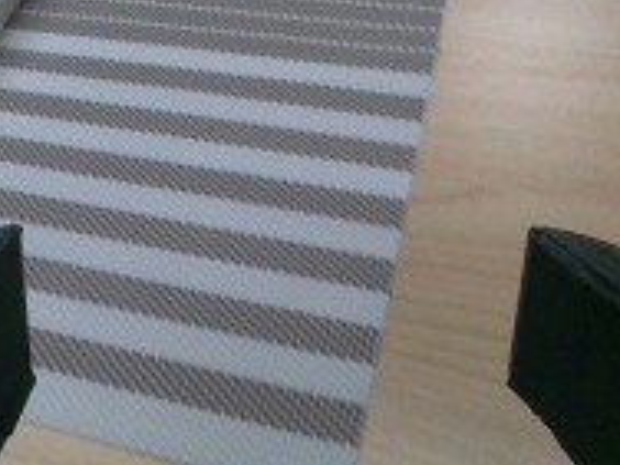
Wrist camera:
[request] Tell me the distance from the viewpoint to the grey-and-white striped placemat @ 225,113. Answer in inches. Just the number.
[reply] 9.7
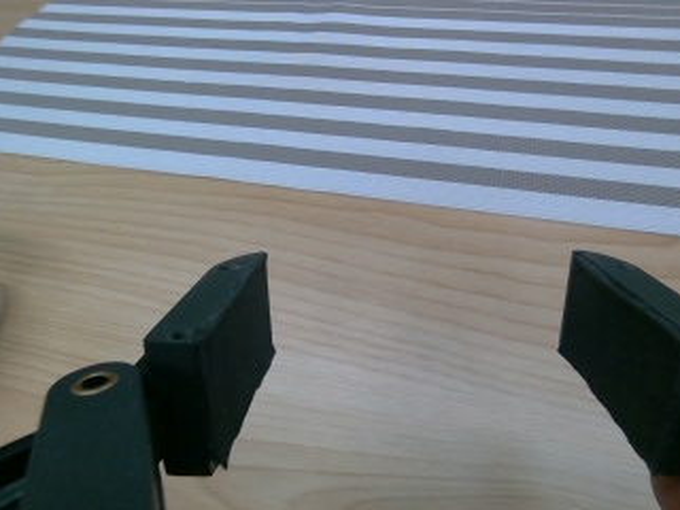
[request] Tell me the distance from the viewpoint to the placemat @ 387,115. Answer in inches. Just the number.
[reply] 9.2
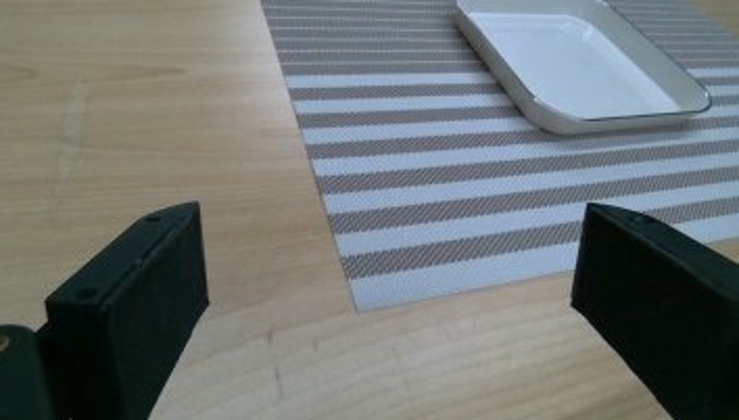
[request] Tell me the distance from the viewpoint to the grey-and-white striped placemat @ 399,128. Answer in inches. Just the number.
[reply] 10.1
